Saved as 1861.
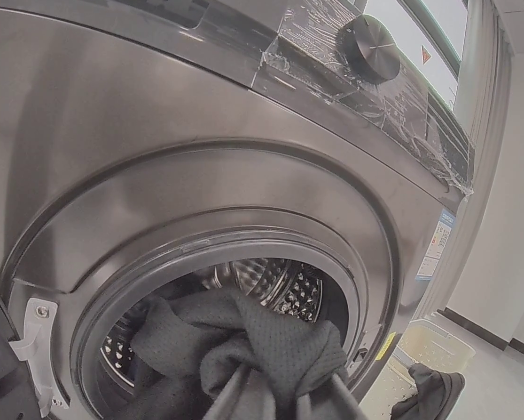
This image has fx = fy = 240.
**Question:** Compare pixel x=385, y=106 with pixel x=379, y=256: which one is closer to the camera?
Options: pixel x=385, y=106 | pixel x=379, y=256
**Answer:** pixel x=385, y=106

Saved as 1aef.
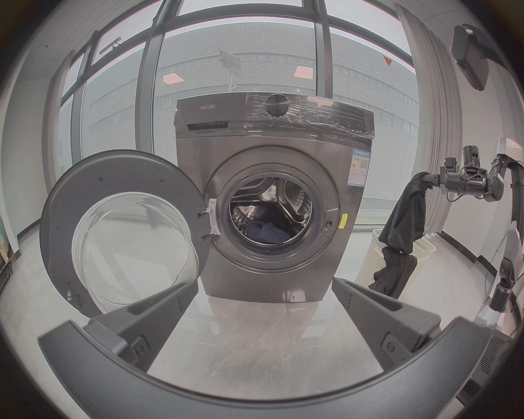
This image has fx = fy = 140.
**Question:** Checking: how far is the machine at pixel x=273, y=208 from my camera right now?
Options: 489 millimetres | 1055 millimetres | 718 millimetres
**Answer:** 718 millimetres

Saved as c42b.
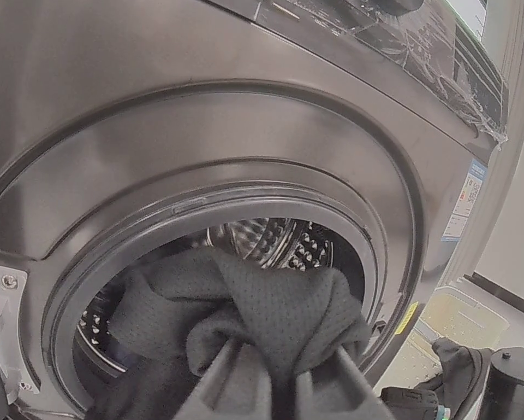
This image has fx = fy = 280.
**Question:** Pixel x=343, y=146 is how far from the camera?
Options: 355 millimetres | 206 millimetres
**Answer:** 206 millimetres

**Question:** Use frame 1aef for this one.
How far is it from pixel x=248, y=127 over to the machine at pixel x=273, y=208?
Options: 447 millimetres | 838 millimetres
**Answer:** 447 millimetres

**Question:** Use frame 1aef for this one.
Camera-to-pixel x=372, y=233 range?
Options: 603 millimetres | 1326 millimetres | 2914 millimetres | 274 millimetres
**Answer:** 603 millimetres

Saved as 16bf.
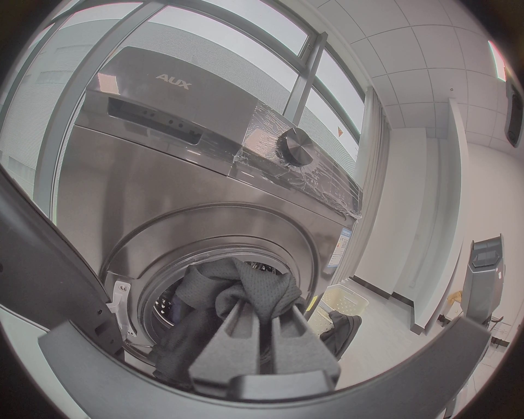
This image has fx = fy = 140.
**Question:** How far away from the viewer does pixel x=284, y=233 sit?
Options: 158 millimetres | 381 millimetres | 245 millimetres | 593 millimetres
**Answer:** 245 millimetres

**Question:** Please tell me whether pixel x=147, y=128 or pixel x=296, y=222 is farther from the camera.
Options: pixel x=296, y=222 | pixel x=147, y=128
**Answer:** pixel x=296, y=222

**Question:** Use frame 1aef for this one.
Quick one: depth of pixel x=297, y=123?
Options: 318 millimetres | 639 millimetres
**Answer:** 318 millimetres

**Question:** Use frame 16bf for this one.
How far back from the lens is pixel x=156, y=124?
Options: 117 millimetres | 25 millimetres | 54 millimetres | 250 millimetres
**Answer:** 117 millimetres

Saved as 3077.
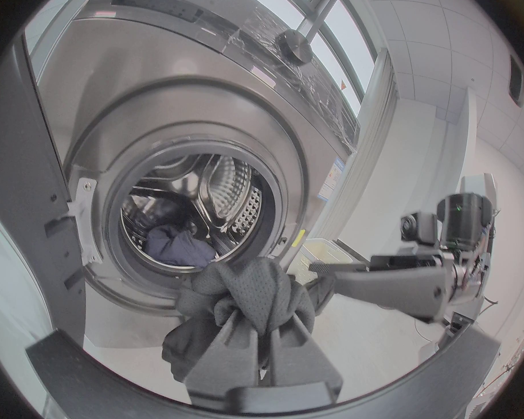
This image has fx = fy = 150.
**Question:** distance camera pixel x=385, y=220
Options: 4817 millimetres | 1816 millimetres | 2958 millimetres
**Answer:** 1816 millimetres

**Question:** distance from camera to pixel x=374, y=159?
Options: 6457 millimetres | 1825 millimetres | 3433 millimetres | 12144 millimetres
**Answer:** 1825 millimetres

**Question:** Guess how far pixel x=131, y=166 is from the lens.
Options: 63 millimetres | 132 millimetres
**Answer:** 132 millimetres

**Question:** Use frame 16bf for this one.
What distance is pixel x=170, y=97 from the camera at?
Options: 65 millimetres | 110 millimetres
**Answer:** 110 millimetres

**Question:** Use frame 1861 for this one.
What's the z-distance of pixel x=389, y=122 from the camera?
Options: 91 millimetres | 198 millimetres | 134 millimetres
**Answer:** 198 millimetres

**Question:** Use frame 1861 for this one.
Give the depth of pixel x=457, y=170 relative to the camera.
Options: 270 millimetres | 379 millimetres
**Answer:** 270 millimetres

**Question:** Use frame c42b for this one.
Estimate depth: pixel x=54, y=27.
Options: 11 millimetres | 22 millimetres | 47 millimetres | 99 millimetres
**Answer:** 99 millimetres

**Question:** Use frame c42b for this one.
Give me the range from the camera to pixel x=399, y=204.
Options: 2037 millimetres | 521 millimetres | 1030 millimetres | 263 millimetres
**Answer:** 263 millimetres

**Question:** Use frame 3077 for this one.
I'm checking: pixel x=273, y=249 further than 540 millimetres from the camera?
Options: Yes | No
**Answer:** No

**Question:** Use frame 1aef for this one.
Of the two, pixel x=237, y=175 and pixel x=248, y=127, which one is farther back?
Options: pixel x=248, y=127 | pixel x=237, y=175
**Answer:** pixel x=237, y=175

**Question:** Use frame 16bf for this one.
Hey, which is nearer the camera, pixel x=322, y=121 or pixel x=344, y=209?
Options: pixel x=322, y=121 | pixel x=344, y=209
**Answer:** pixel x=344, y=209

